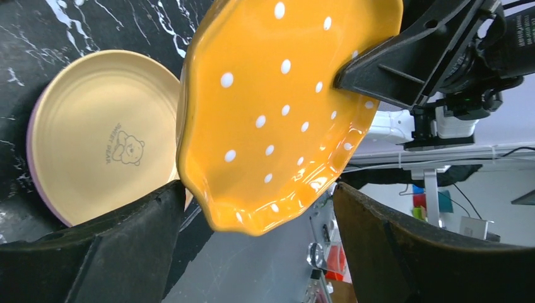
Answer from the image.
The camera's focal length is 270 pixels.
what's the x/y/z offset of the bear from the fingertips in centimeters? camera axes: x right, y down, z forward (-14.7, -2.6, 15.4)
